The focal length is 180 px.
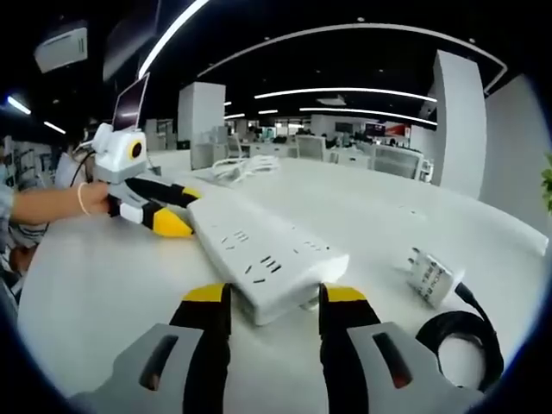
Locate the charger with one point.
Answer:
(433, 276)

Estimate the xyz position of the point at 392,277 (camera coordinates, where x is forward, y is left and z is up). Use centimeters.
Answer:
(15.1, -12.4, -7.6)

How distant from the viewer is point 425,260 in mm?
110

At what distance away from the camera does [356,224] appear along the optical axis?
0.875 ft

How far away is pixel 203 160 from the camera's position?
3640mm

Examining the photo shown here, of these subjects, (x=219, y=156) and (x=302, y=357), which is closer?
(x=302, y=357)

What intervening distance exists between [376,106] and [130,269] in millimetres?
5718

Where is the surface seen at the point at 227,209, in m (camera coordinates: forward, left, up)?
(0.211, 0.057, -0.005)

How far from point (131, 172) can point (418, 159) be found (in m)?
1.561

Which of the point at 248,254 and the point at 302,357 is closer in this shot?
the point at 302,357

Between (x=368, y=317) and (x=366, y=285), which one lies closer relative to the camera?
(x=368, y=317)

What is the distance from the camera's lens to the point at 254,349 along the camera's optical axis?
90 mm

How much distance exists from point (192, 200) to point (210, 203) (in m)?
0.039

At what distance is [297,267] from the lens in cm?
11.9

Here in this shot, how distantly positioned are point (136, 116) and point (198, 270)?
0.690 m

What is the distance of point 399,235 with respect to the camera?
23.4 cm

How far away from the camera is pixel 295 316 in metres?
0.119

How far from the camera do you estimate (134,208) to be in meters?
0.178
